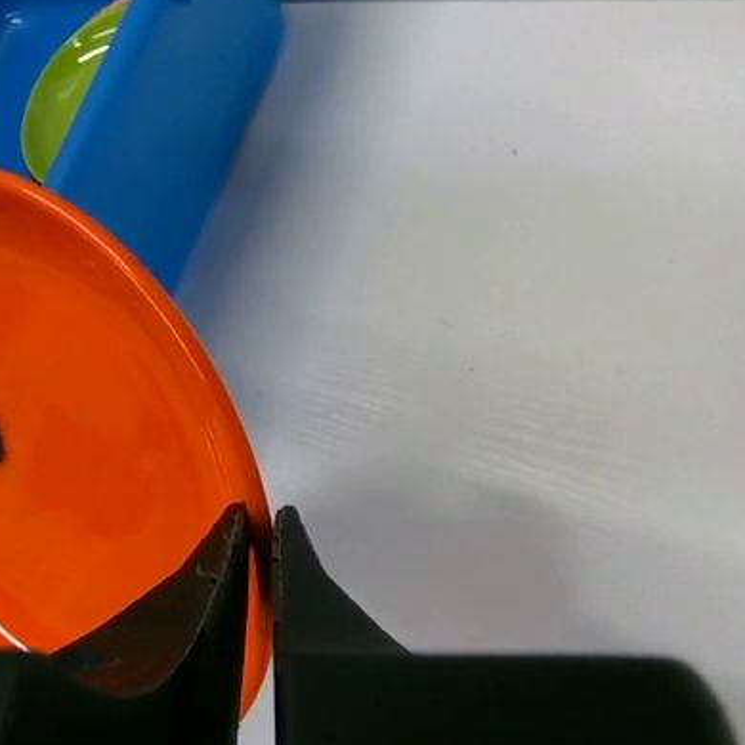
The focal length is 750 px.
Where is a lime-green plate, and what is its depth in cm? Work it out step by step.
Position in the image: (65, 88)
Endpoints: (25, 163), (98, 11)
Size in the image = √((98 − 25)² + (163 − 11)²) = 169 px
Real size ≈ 12.7 cm
Depth = focal length × real size / size in the image = 750 × 12.7 / 169 = 56.4 cm
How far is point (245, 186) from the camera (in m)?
0.51
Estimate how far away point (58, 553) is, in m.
0.20
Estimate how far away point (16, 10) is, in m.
0.65
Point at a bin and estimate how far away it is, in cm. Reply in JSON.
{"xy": [180, 127], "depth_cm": 44.1}
